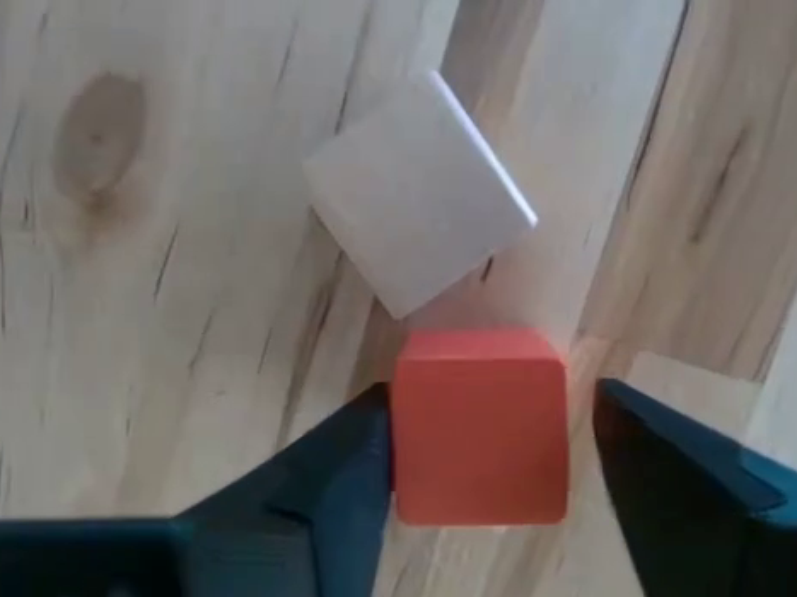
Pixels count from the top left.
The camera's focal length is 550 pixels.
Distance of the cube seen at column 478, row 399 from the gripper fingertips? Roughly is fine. approx 2 cm
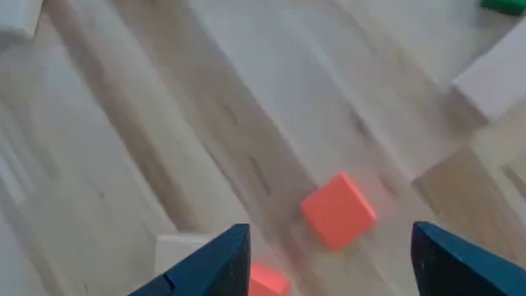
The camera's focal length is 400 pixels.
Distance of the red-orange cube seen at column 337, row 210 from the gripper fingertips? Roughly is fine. approx 9 cm
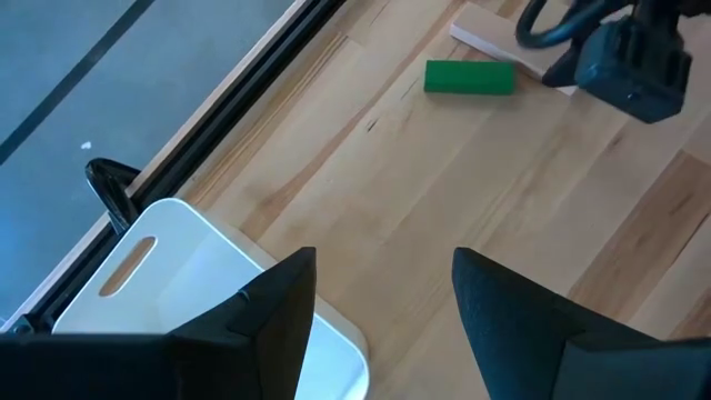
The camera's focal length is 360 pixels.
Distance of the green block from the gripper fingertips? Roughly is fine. approx 25 cm
